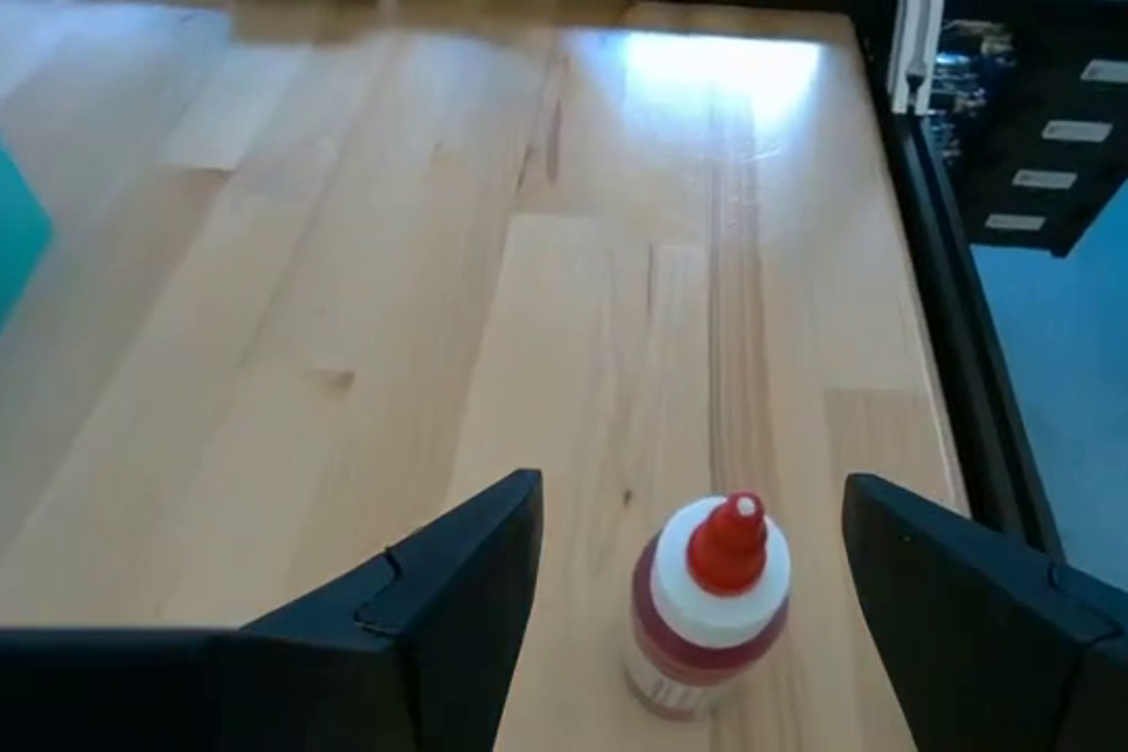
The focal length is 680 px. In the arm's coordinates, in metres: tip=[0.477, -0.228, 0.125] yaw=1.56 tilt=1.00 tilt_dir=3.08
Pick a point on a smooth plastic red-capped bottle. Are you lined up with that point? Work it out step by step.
Smooth plastic red-capped bottle: pixel (713, 565)
Going straight down, the gripper lands at: (671, 568)
Offset right in the image: about 0.007 m
Offset up in the image: about -0.002 m
Image right, in the arm's axes = (cos(yaw), sin(yaw)) = (cos(1.56), sin(1.56)) = (0.011, 1.000)
Image up, in the arm's axes = (-sin(yaw), cos(yaw)) = (-1.000, 0.011)
Move = offset right * image right + offset up * image up = 0.007 * (0.011, 1.000) + (-0.002) * (-1.000, 0.011) = (0.002, 0.007) m
New position = tip + move = (0.477, -0.228) + (0.002, 0.007) = (0.479, -0.221) m
Length of the move = sqrt(0.002^2 + 0.007^2) = 0.007 m
Lined up (within 0.02 m)? 0.007 < 0.02, so yes
